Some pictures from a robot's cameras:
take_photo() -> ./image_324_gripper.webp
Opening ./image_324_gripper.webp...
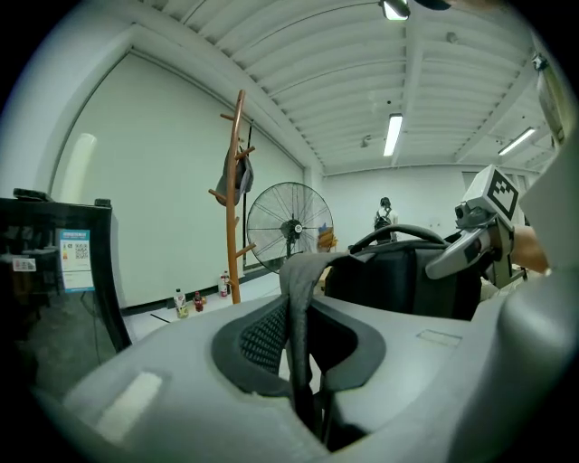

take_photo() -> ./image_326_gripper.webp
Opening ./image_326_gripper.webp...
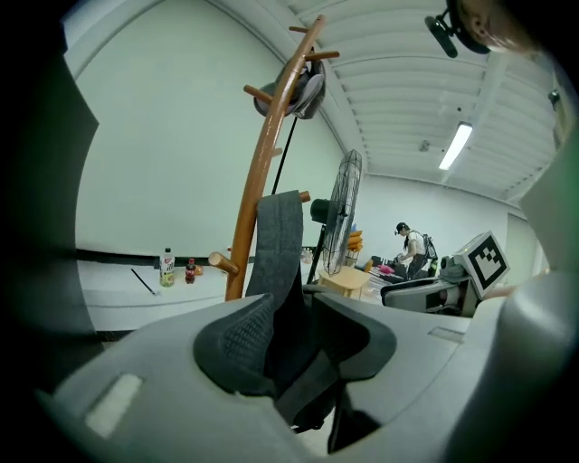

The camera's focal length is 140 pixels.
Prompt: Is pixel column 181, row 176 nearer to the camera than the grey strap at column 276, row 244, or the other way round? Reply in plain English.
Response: Looking at the grey strap at column 276, row 244 and pixel column 181, row 176, what sits nearer the lens is the grey strap at column 276, row 244.

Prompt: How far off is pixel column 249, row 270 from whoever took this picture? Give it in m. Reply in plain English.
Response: Relative to the camera, pixel column 249, row 270 sits at a depth of 1.22 metres.

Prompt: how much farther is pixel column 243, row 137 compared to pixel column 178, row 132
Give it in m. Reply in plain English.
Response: Pixel column 243, row 137 is farther from the camera than pixel column 178, row 132 by 0.34 metres.

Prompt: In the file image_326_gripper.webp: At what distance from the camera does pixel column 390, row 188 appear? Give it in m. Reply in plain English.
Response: Pixel column 390, row 188 sits 2.85 metres from the camera.

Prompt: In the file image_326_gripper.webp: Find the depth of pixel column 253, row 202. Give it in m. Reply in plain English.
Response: Seen from the camera, pixel column 253, row 202 lies at a depth of 0.21 metres.

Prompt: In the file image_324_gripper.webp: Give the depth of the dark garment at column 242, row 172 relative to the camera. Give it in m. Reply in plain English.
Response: The depth of the dark garment at column 242, row 172 is 0.54 metres.

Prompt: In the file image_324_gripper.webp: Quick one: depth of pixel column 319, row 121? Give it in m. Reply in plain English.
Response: Pixel column 319, row 121 appears at a camera distance of 2.01 metres.

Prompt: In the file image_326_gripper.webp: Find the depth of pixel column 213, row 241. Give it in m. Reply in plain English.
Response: Pixel column 213, row 241 has a depth from the camera of 0.94 metres.

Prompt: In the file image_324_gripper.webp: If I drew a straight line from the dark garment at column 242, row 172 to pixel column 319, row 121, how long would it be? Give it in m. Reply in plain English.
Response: A straight line from the dark garment at column 242, row 172 to pixel column 319, row 121 would be 2.31 metres long.

